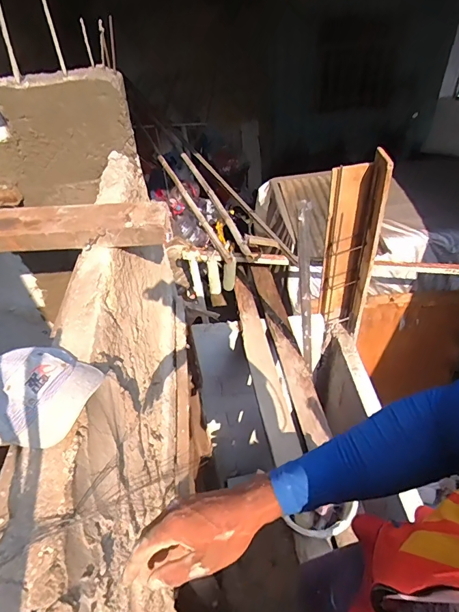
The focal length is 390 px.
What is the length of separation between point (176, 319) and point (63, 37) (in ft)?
3.46

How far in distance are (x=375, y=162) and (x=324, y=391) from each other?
4.224ft

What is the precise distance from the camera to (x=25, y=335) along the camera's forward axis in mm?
1954

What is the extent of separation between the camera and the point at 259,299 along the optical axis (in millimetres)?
2234

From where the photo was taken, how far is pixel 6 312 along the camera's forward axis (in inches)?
72.93

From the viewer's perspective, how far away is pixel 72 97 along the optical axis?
1227mm

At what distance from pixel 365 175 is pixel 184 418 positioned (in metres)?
1.17

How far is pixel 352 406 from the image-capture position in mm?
2219

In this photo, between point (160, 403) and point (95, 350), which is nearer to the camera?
point (95, 350)

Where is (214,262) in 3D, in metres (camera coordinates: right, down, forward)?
(-0.088, -0.247, 2.219)

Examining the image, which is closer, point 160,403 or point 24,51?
point 160,403

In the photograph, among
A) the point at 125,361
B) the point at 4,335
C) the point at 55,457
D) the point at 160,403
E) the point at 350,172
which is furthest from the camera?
the point at 4,335

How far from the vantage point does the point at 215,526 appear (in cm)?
39.6

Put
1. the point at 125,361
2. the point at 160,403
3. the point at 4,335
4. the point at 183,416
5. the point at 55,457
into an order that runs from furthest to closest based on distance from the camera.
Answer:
the point at 4,335
the point at 183,416
the point at 160,403
the point at 125,361
the point at 55,457

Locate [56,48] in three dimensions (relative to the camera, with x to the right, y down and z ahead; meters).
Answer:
(-0.529, -0.785, 1.189)

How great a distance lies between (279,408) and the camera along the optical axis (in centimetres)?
164.0

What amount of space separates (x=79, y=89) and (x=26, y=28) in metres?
0.37

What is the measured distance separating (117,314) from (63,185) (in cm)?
77.5

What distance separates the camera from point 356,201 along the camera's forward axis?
1.62m

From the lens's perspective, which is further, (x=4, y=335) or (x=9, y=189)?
(x=4, y=335)

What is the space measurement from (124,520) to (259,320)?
4.661 ft

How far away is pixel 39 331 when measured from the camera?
6.388 feet

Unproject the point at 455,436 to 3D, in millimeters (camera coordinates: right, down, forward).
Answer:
(234, 135, 403)
